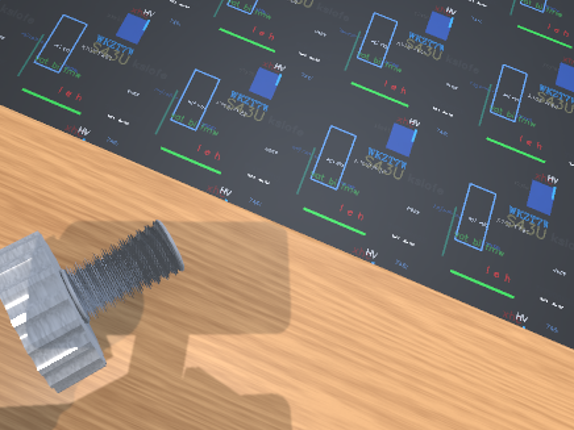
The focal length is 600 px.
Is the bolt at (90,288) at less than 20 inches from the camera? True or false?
True

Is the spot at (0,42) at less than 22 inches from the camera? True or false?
False

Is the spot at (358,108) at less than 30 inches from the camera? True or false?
False

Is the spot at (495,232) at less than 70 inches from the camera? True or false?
True

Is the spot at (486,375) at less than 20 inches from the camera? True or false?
True

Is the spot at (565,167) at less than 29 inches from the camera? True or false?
False

